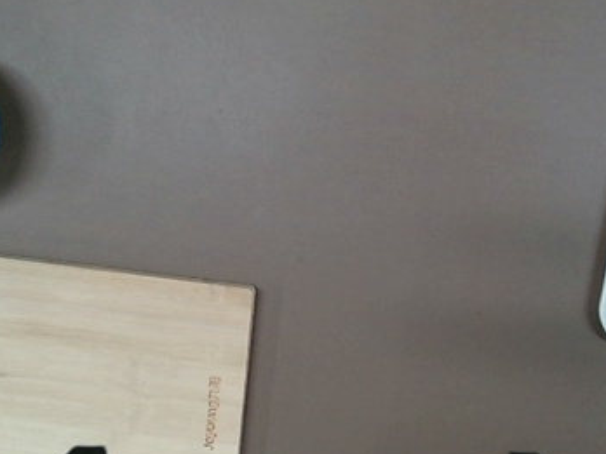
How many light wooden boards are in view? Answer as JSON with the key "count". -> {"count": 1}
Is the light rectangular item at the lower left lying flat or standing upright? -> Lying flat
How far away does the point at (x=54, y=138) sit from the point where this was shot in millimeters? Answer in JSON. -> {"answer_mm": 612}
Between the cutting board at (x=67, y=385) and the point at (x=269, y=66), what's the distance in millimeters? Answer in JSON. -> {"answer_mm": 338}
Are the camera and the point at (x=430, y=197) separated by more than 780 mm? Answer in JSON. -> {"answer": false}
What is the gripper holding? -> Nothing
